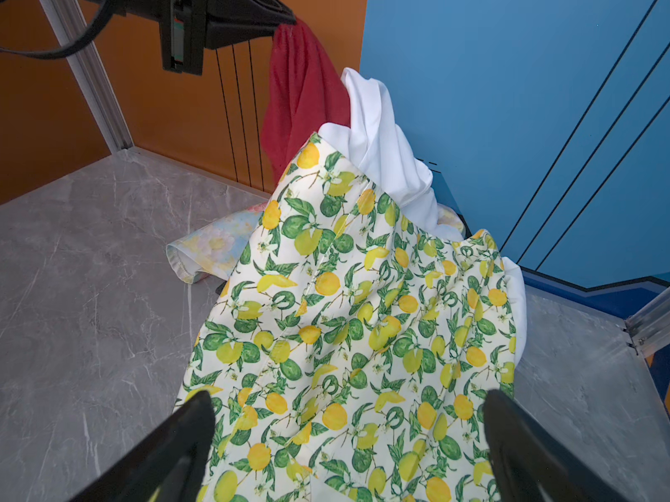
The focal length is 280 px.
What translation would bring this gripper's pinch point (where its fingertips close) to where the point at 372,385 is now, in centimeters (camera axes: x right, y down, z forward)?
(3.4, 7.8, 18.8)

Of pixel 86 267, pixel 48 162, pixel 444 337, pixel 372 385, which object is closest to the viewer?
pixel 372 385

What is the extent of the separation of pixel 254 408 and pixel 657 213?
588mm

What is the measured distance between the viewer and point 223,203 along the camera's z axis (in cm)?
60.6

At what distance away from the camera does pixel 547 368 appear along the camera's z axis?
1.319 feet

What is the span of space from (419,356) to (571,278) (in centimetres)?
40.3

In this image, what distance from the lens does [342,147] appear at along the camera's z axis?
0.811 ft

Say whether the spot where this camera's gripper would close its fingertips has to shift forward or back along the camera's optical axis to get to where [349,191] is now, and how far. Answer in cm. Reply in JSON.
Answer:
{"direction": "forward", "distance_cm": 14.2}

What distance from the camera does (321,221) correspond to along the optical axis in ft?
0.771

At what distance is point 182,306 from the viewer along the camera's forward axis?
1.436 feet

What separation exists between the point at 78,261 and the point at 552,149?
2.492ft

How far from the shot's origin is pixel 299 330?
250 millimetres

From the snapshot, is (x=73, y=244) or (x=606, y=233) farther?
(x=73, y=244)

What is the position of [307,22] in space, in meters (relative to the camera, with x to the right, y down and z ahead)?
(-0.041, -0.331, 0.430)

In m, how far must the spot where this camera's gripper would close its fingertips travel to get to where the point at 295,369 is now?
0.173

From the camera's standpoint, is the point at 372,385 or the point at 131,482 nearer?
the point at 131,482

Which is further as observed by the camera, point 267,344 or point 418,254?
point 418,254

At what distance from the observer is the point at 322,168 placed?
0.741 feet

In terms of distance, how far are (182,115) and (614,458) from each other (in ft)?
3.006

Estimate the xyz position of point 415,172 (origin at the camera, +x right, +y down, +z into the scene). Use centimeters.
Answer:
(8.9, -8.0, 30.2)

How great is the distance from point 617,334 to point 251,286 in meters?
0.589

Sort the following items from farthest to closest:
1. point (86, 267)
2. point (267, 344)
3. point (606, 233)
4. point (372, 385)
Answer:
point (86, 267)
point (606, 233)
point (372, 385)
point (267, 344)

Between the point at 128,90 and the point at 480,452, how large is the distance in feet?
2.995

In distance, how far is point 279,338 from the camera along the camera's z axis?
0.252m

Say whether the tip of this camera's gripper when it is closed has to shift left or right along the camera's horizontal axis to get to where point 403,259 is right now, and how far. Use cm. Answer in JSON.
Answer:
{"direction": "right", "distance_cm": 6.9}

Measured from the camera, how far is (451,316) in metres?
0.320

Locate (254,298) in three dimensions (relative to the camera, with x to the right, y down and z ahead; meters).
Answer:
(-0.065, 0.036, 0.236)
